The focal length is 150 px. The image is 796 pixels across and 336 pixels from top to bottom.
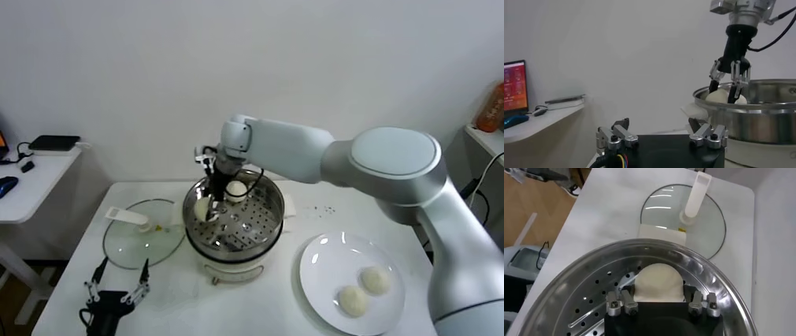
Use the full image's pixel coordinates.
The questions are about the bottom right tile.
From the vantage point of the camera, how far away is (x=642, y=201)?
0.496 metres

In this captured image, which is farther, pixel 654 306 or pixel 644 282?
pixel 644 282

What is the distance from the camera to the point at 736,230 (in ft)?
1.611

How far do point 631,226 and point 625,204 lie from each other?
8.4 cm

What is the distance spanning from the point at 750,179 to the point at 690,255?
2.046 ft

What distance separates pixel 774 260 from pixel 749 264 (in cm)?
6.6

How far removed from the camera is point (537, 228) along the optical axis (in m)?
1.220

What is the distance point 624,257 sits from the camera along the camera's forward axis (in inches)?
10.03

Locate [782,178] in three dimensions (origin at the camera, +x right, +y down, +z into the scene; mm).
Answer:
(399, -226, 453)

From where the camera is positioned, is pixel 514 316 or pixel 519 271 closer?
pixel 514 316

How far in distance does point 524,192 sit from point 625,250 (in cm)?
162.3

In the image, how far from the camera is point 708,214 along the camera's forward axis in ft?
1.637

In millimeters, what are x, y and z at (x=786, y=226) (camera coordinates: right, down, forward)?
(360, -70, 395)

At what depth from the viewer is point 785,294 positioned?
1.143ft

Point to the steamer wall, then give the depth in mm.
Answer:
(718, 286), 223 mm

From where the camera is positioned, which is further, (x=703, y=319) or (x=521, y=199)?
(x=521, y=199)

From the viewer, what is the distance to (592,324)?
0.790 feet

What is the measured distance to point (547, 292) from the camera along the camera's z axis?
0.608 feet
